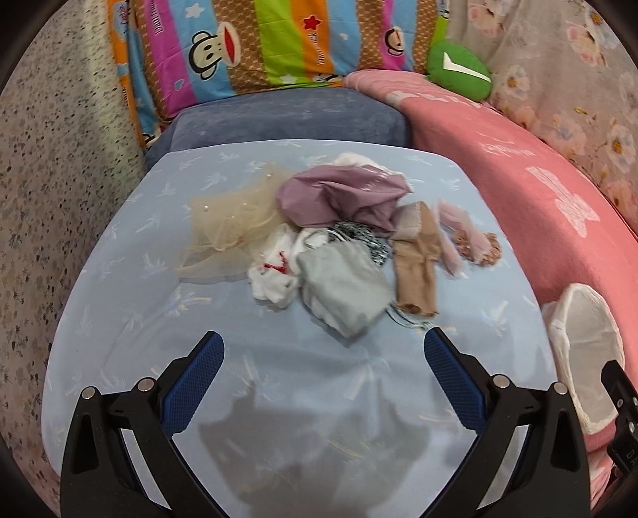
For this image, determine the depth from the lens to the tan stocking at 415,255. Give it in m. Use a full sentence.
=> The tan stocking at 415,255 has a depth from the camera of 0.257 metres.
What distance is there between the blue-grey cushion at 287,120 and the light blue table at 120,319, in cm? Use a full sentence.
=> A string stretched from the blue-grey cushion at 287,120 to the light blue table at 120,319 would measure 58.1 centimetres.
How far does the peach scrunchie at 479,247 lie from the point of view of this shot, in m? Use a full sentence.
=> The camera sees the peach scrunchie at 479,247 at a depth of 0.249 metres.
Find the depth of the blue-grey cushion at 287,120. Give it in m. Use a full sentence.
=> The blue-grey cushion at 287,120 lies at roughly 0.563 metres from the camera.
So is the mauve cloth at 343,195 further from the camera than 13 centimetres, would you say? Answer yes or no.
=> yes
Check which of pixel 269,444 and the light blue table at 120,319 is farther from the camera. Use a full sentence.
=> From the camera's viewpoint, the farther of pixel 269,444 and the light blue table at 120,319 is the light blue table at 120,319.
